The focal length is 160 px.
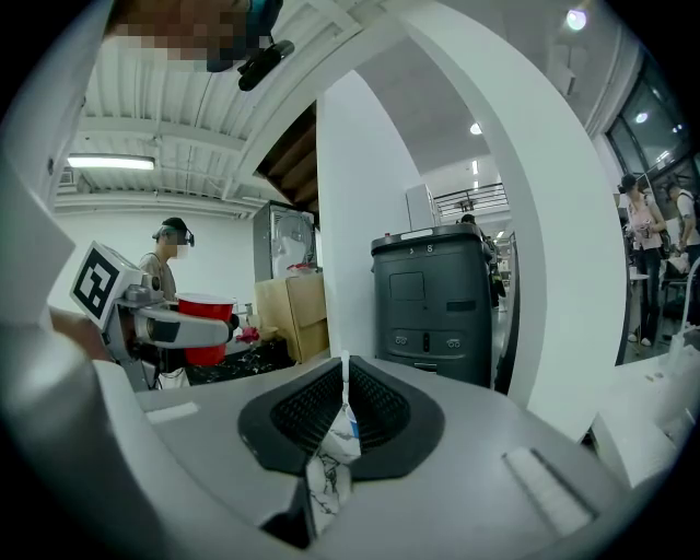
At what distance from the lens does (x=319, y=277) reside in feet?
3.060

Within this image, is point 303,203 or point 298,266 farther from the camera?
point 303,203

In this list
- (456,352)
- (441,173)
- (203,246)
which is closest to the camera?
(456,352)

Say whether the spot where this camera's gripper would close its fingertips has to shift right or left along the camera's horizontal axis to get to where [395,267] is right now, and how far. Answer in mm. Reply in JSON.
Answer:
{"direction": "right", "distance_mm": 221}

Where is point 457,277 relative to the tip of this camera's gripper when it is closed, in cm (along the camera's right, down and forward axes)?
(44.8, -5.0, 48.9)

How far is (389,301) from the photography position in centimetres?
75.7

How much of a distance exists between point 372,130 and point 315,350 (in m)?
2.198

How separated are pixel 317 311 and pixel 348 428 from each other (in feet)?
2.005

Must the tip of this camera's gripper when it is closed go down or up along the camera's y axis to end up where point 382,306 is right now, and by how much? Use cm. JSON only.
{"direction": "down", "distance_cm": 9.9}

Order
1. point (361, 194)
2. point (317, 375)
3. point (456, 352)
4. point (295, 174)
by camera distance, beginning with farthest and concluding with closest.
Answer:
point (295, 174)
point (361, 194)
point (456, 352)
point (317, 375)

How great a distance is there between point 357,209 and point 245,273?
2.888 meters

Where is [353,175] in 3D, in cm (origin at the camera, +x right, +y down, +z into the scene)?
(3.7, -73.7, 109.1)

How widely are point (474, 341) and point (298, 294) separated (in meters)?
0.832

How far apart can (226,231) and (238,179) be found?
1300 millimetres

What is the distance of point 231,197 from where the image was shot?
2.259 metres

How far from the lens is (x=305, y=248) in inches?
70.06

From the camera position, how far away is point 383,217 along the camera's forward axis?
1.366 m

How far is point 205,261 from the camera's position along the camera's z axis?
2.413 m

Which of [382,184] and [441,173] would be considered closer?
[382,184]

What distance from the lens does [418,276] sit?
675 millimetres

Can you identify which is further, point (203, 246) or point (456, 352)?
point (203, 246)

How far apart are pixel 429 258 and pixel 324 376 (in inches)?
26.57

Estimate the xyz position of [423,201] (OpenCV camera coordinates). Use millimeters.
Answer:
(914, -911, 1804)

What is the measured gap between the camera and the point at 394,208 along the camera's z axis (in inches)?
63.04

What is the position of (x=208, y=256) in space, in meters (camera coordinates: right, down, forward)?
(-2.565, -0.366, 2.465)

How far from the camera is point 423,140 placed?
10.061ft

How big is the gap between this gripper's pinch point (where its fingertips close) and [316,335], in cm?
86.1
